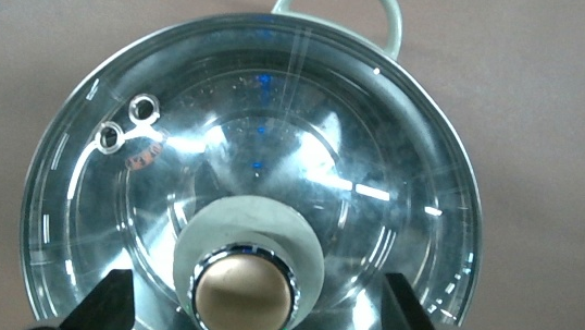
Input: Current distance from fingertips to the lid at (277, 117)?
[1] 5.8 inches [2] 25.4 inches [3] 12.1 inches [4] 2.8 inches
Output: [1]
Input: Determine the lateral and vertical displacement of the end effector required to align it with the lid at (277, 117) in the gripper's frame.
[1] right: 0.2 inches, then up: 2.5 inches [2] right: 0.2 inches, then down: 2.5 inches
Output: [1]
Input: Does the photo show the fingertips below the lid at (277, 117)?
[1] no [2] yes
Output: [2]
